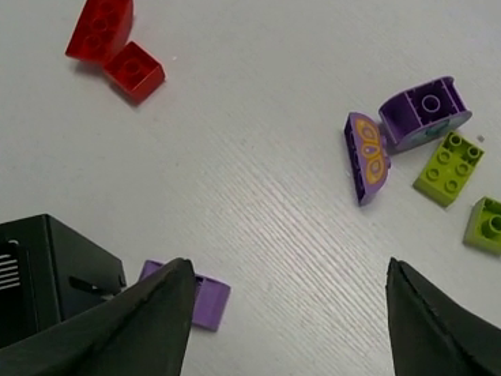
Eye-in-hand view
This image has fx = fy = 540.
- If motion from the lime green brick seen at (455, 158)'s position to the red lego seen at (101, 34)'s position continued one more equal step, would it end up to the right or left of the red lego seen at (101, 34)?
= left
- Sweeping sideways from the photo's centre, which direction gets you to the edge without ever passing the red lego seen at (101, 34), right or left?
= right
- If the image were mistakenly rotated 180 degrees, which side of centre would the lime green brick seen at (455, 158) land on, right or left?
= left
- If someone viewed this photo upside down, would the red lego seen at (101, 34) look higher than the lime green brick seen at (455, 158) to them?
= no
